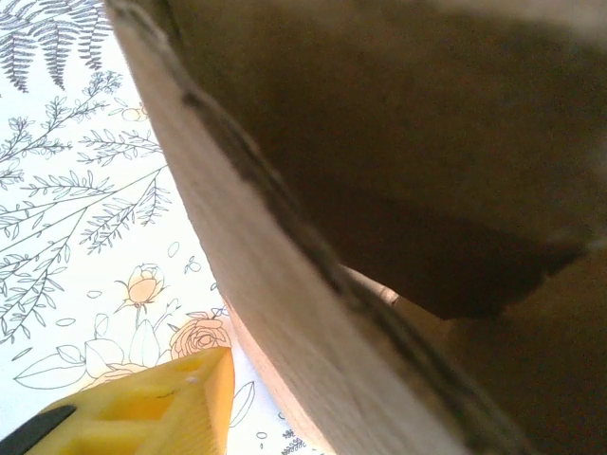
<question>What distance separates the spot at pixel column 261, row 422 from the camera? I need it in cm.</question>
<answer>15.9 cm</answer>
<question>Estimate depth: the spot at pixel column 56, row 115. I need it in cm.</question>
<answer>19.8 cm</answer>
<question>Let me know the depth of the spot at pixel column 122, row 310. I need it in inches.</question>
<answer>6.6 in</answer>
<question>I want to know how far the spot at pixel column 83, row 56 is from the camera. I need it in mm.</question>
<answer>217 mm</answer>
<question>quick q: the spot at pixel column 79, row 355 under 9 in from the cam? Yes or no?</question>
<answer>yes</answer>
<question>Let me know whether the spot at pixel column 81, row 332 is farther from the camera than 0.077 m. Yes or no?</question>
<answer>yes</answer>
